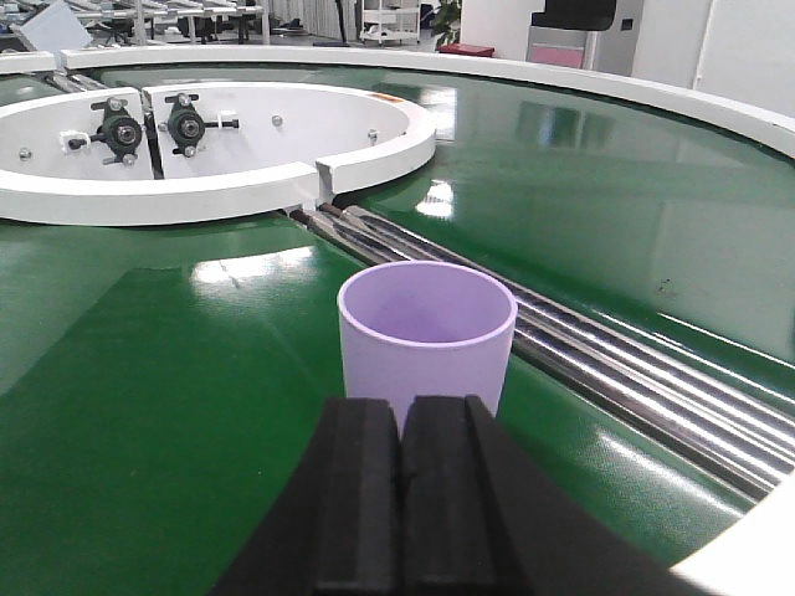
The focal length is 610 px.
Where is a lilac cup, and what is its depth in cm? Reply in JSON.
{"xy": [426, 334], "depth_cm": 31.0}
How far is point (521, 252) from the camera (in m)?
0.562
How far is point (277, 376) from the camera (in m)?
0.384
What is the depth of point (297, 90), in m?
1.077
